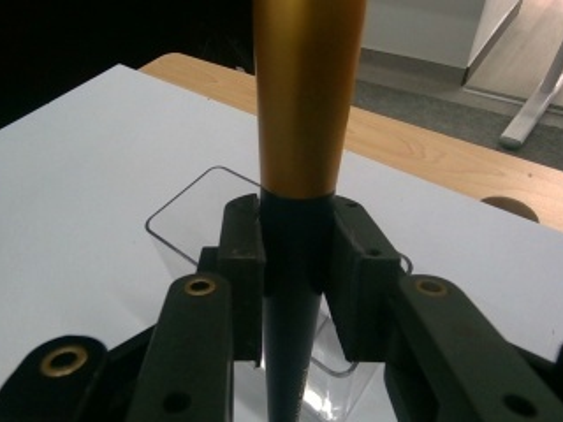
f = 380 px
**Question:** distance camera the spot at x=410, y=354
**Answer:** 70 millimeters

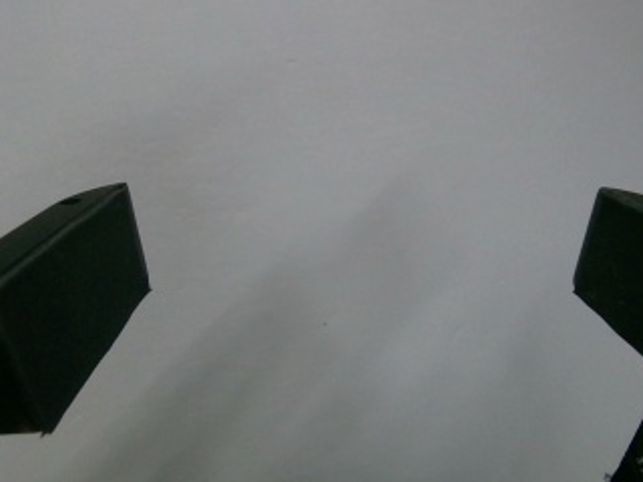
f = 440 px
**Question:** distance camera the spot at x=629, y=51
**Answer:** 209 millimeters

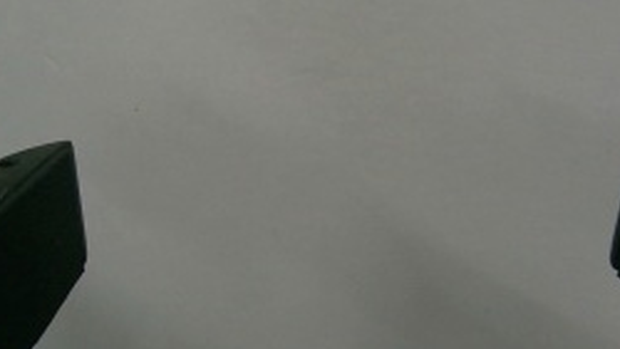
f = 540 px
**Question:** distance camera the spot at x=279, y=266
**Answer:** 147 millimeters

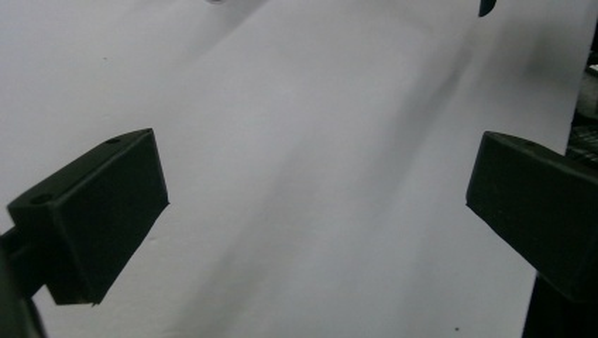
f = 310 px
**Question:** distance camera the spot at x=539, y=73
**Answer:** 256 millimeters

